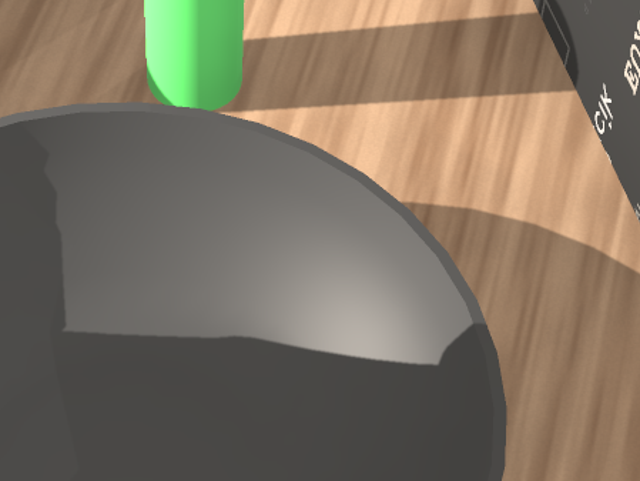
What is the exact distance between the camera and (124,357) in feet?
1.513

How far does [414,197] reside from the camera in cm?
50.3

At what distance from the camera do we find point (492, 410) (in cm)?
41.2

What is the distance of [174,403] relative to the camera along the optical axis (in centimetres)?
45.3

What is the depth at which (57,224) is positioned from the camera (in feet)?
1.531

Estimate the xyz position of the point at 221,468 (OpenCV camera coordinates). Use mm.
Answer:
(-24, 56, 443)

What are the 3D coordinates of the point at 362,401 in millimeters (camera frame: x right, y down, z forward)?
(11, 40, 446)

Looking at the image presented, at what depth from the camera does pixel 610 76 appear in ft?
1.648

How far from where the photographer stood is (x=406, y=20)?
54.5 centimetres

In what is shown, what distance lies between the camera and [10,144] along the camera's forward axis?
0.458 m

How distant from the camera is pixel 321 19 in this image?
21.40 inches
